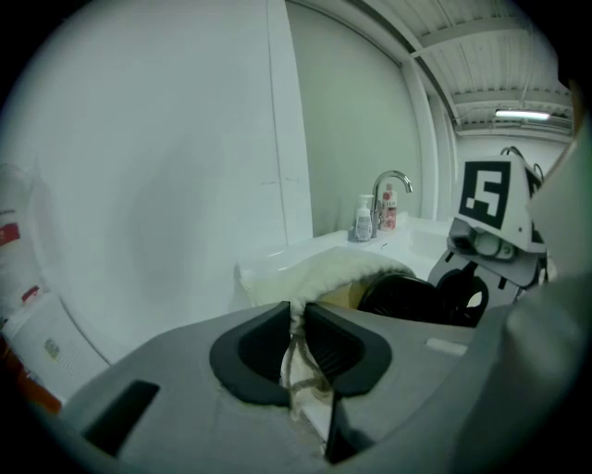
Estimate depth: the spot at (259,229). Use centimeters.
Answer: 38.2 cm, roughly.
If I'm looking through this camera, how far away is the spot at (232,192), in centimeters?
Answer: Depth: 33.1 cm.
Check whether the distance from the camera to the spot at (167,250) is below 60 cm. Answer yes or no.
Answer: Yes.
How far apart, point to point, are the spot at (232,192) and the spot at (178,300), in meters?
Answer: approx 0.353 m
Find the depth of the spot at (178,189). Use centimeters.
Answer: The spot at (178,189) sits about 27.1 cm away.
